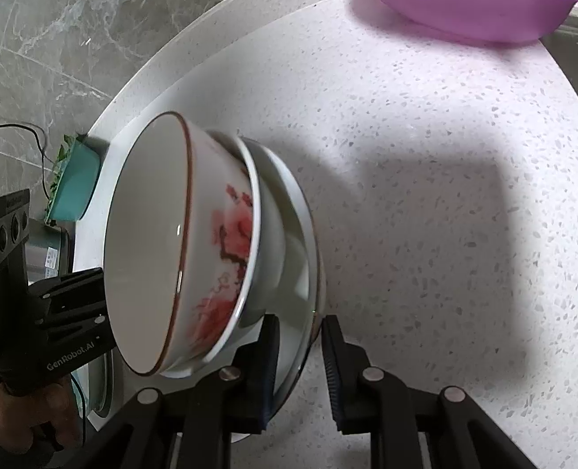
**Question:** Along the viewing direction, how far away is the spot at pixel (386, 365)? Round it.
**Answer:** Roughly 11 centimetres.

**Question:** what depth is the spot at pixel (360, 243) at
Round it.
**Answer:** Somewhere near 14 centimetres.

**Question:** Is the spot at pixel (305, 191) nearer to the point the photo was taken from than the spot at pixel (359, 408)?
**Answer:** no

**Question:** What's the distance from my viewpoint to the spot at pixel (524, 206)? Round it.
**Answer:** 9 centimetres.

